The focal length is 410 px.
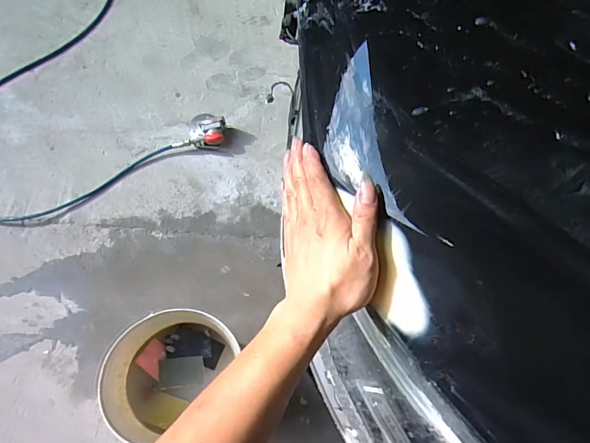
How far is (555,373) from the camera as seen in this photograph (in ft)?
1.029

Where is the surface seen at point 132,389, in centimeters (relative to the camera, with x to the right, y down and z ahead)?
(-40.7, 41.9, 98.4)

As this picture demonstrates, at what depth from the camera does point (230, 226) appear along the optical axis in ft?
4.521

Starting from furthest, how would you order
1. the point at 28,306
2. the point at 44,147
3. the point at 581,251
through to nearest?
the point at 44,147
the point at 28,306
the point at 581,251

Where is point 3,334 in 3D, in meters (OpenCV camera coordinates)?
(-0.906, 0.351, 1.192)

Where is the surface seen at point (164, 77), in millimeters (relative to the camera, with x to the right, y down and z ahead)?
(-507, -558, 1537)

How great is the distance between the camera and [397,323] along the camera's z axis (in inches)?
14.29

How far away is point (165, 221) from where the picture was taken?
1.369 metres

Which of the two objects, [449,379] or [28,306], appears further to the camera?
[28,306]

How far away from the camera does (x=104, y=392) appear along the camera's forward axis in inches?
33.80

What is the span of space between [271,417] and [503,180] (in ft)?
0.868

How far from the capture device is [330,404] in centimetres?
87.6

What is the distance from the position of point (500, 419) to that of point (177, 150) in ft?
4.369

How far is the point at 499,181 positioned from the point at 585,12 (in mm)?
168

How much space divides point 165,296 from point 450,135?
1127 millimetres

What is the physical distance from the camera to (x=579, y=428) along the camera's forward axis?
1.005ft

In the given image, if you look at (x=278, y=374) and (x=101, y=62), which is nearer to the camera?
(x=278, y=374)

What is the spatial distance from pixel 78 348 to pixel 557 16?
133.6 centimetres

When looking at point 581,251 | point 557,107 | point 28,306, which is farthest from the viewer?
point 28,306

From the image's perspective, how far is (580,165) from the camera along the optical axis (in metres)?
0.335

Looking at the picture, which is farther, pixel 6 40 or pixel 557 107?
pixel 6 40

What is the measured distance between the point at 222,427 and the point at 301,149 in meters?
0.263

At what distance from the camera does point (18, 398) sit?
3.657ft
